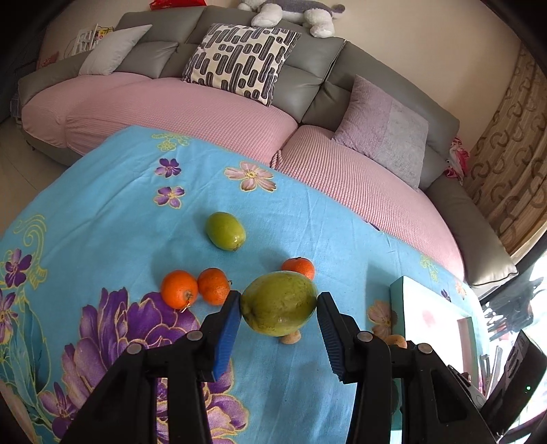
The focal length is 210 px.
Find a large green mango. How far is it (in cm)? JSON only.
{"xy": [279, 303], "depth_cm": 10.3}
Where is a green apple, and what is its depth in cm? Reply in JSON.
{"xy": [226, 230], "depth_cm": 22.0}
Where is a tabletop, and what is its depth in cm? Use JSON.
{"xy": [103, 212], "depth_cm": 18.6}
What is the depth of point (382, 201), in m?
0.476
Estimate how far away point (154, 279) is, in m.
0.177
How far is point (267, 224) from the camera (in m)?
0.281
